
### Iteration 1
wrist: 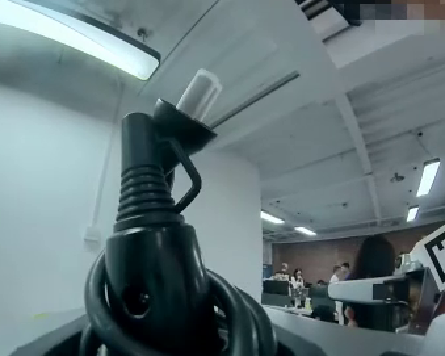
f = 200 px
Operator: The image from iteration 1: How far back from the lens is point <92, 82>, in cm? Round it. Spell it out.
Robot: one hundred thirty-six centimetres

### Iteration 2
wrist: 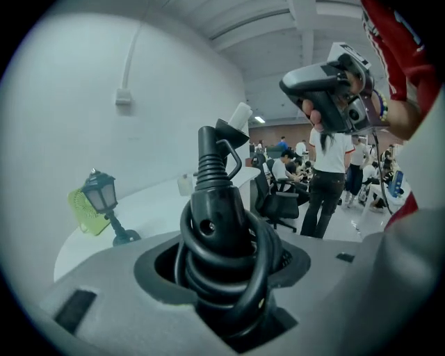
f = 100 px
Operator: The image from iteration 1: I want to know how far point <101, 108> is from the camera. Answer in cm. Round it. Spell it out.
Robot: one hundred thirty-six centimetres
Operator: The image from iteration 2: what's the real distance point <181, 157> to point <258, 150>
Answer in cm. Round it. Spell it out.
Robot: three hundred seventy-seven centimetres
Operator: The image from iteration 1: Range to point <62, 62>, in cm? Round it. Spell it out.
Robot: one hundred eighteen centimetres
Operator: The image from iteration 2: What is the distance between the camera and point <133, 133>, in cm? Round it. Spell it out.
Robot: fifty-one centimetres
